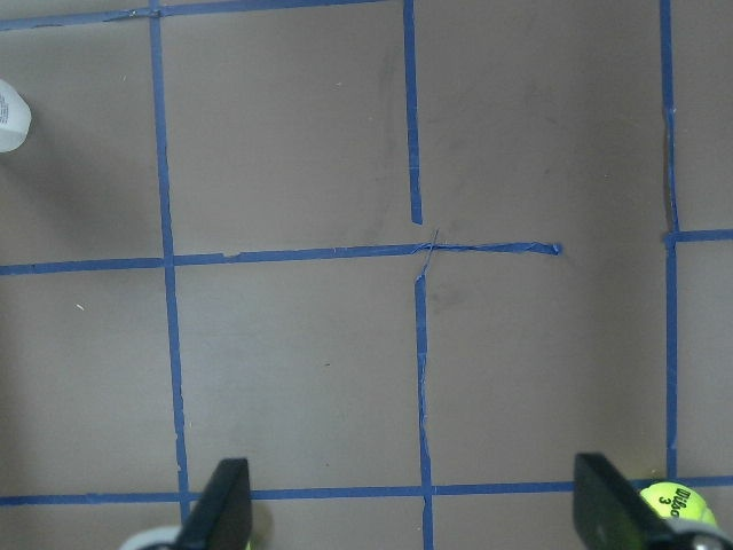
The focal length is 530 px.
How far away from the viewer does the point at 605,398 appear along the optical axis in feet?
1.67

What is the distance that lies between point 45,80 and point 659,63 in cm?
58.4

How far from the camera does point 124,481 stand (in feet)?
1.76

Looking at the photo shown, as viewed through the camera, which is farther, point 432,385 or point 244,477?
point 432,385

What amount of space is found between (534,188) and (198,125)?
326mm

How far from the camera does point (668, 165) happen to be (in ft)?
1.62

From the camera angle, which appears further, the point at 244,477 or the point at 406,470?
the point at 406,470

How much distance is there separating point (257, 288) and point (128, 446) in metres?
0.21

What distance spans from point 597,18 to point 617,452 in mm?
409

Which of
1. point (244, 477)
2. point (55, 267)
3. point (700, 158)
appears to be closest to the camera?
point (244, 477)

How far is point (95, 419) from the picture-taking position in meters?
0.53

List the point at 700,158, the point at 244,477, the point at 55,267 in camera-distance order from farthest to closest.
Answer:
the point at 55,267 → the point at 700,158 → the point at 244,477

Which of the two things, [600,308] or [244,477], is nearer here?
[244,477]

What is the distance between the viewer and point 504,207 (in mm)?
504

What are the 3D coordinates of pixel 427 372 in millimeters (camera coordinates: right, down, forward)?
(58, 93, 516)

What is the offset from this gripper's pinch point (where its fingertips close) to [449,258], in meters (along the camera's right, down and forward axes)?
(0.066, -0.076, 0.348)

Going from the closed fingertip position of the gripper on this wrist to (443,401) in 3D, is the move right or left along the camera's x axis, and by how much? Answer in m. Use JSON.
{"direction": "right", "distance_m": 0.061}

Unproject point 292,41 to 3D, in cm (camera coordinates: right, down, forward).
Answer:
(-7.1, -22.3, 50.3)

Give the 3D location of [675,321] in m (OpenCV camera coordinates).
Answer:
(0.291, 0.042, 0.503)

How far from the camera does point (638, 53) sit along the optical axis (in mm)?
490

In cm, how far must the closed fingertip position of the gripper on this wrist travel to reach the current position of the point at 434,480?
39.2

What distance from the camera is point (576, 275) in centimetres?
50.5

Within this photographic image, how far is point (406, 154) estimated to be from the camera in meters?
0.51

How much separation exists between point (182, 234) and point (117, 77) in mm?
163

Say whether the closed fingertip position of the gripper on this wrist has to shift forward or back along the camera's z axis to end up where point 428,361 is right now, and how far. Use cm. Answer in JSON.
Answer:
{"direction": "forward", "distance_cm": 35.5}

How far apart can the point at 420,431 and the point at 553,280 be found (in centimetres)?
19.4

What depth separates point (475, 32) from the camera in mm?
495
